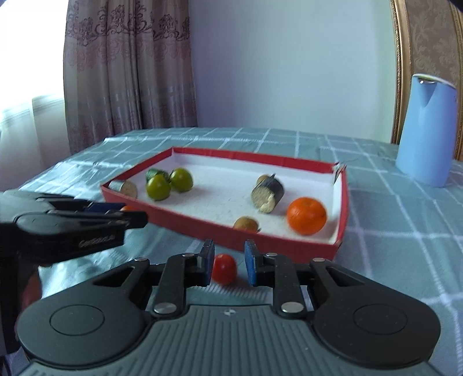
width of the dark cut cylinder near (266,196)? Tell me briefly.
It measures about 4.3 centimetres.
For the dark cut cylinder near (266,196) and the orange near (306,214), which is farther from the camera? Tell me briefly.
Farther: the dark cut cylinder
